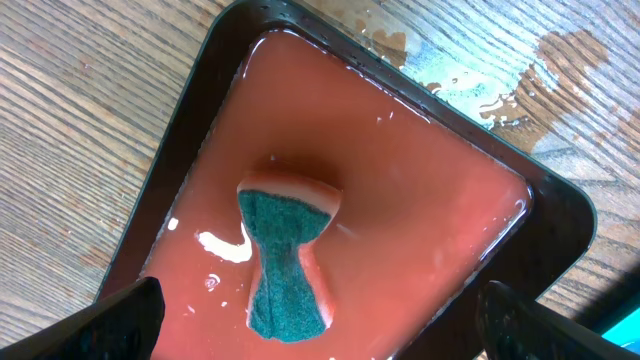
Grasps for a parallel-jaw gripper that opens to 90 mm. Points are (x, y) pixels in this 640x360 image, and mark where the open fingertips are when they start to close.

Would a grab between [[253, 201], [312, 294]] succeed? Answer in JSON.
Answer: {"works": false, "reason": "too_narrow"}

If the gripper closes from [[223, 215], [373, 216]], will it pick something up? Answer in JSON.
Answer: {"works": true}

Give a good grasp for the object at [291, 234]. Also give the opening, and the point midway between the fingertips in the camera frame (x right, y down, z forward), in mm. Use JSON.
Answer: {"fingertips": [[240, 247], [335, 250]], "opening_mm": 56, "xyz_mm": [-20, 40, 191]}

